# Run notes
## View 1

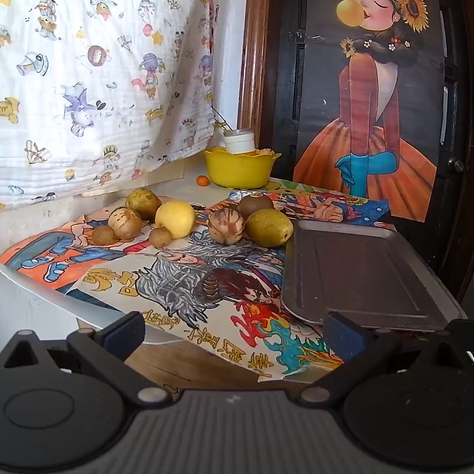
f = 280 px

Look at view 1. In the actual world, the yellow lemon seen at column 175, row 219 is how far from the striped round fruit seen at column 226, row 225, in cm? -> Roughly 7.0 centimetres in a straight line.
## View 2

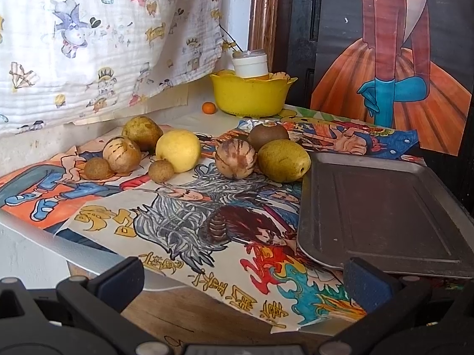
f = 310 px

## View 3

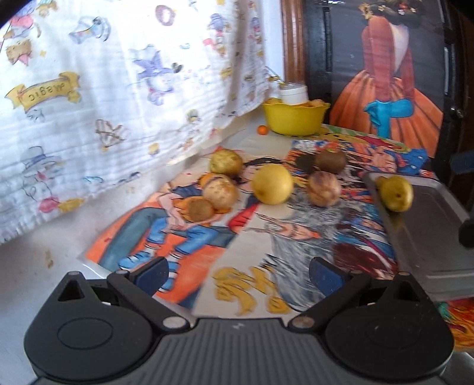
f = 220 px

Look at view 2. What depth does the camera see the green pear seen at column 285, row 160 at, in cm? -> Around 36.7 centimetres.
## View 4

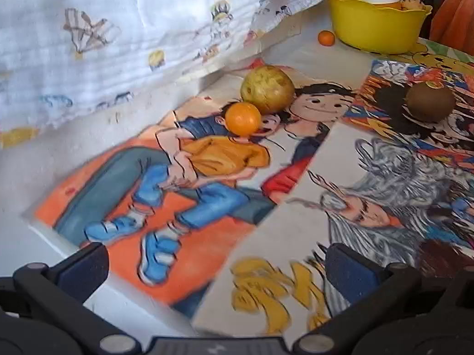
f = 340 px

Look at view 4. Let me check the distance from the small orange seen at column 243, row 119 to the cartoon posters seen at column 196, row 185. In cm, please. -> It comes to 9.1 centimetres.
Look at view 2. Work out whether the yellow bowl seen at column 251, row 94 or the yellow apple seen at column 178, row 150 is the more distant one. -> the yellow bowl
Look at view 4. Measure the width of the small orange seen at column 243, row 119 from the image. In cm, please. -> My estimate is 3.7 centimetres.
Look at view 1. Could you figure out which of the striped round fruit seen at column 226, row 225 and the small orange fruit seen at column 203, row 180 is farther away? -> Looks like the small orange fruit.
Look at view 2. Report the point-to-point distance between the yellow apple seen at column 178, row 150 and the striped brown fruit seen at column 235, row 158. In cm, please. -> Close to 7.0 centimetres.
